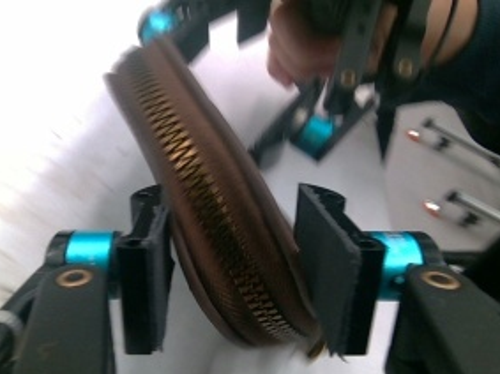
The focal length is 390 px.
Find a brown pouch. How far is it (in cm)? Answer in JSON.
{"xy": [214, 203], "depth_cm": 9.5}
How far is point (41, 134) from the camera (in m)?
0.170
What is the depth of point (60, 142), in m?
0.172
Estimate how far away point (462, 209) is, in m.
2.038
